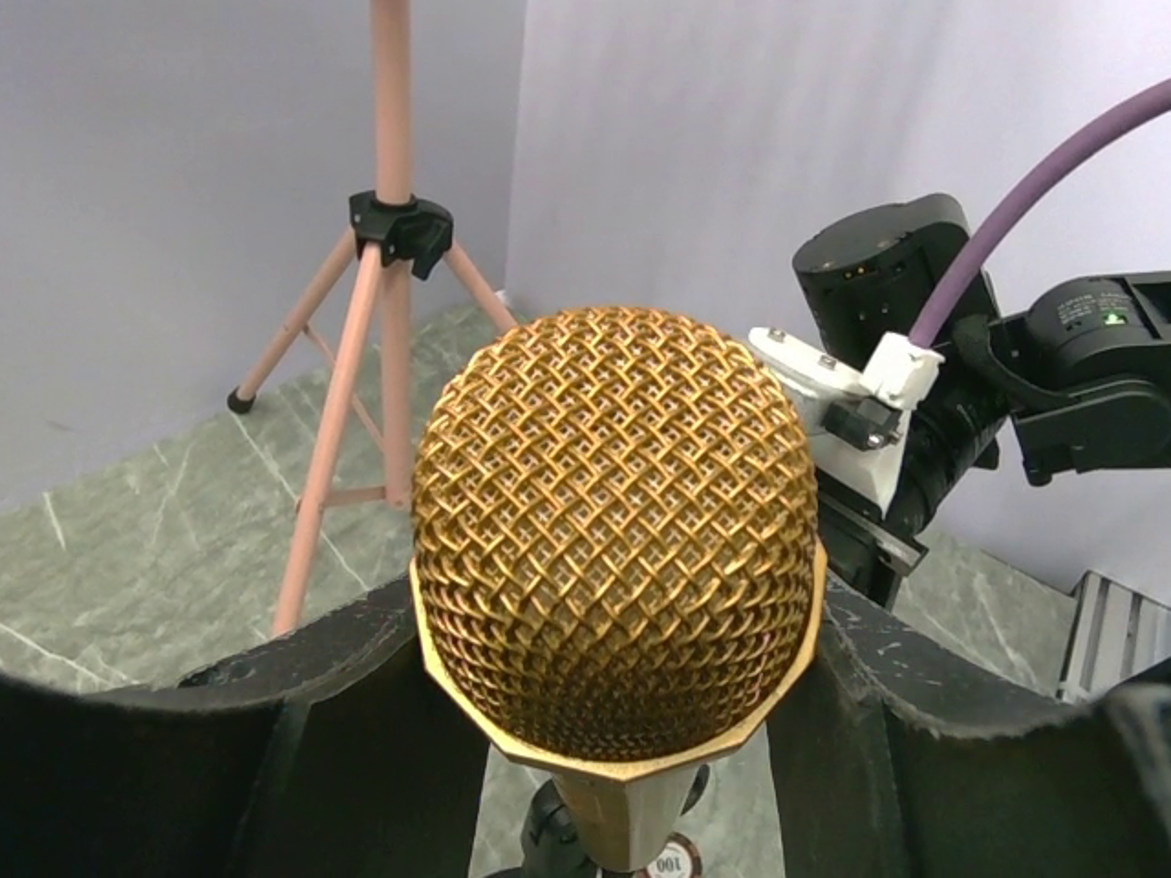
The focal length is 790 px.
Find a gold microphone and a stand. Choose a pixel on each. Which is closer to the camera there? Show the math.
Gold microphone: pixel (621, 567), depth: about 7.7 cm
Stand: pixel (399, 238), depth: about 44.7 cm
Depths: 7.7 < 44.7
Closer to the camera: gold microphone
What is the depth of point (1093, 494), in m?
0.714
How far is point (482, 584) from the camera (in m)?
0.079
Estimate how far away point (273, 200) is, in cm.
64.1
